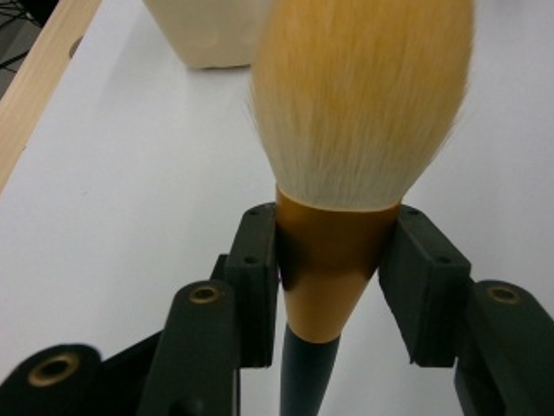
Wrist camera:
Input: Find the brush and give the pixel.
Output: (360,96)
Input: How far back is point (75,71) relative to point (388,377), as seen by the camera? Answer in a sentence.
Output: Point (75,71) is farther by 7.5 inches.
